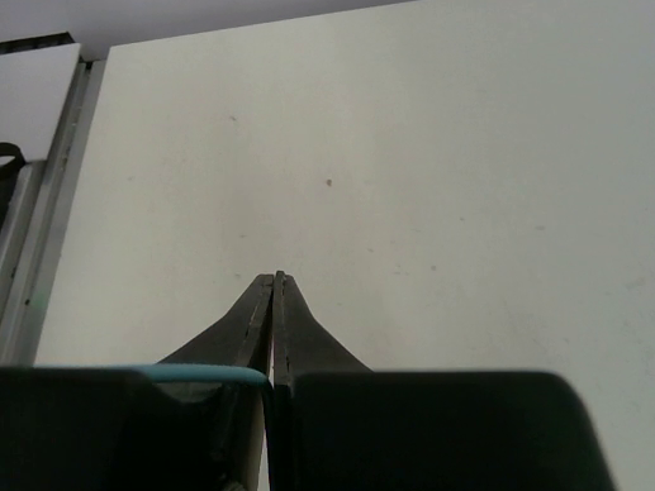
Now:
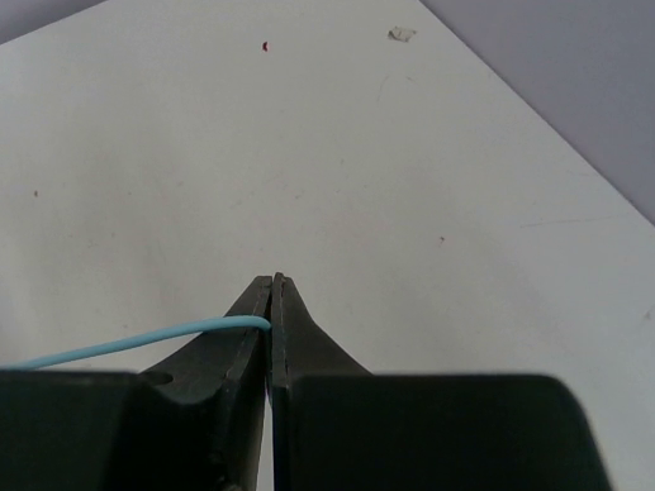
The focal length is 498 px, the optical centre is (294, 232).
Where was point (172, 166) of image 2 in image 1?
[530, 201]
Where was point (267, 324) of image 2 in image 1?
on the gripper
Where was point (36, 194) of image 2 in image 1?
[329, 183]
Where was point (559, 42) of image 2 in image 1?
out of view
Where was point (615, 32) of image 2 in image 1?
out of view
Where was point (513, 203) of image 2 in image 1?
out of view
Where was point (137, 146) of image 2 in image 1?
[477, 162]
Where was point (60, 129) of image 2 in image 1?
[372, 117]
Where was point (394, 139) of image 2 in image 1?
out of view
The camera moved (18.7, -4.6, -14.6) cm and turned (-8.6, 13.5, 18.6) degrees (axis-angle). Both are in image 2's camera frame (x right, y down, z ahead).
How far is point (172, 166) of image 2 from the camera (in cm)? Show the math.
Match in image 1: (530, 201)
Lens distortion: small
Without the rotation = (530, 201) rotated by (8.6, -13.5, -18.6) degrees = (373, 78)
Shift in x = 373 - 172 = 201 px
Pixels from centre = 373 - 294 = 79 px
Depth = (focal length * move right - pixels from centre * move ahead) / shift = (498 * 18.7 - 79 * (-14.6)) / 201 = (9312.6 - (-1153.4)) / 201 = 10466 / 201 = 52.1 cm
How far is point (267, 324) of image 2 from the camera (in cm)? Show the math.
Match in image 1: it moves with the camera, so can't triangulate
Estimated depth ≈ 10.3 cm
